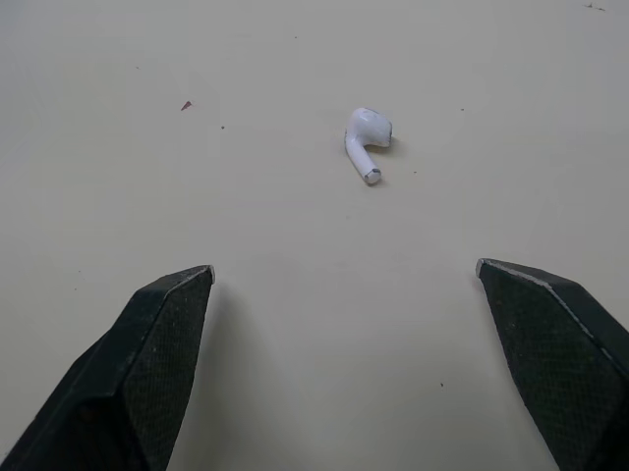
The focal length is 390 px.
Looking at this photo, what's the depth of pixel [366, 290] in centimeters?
11.2

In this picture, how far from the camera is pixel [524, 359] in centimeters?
7.9

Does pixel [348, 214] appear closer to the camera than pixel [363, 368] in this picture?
no

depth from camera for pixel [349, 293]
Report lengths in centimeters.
11.2

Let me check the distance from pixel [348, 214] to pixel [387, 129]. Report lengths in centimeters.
3.3

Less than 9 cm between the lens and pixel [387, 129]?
no

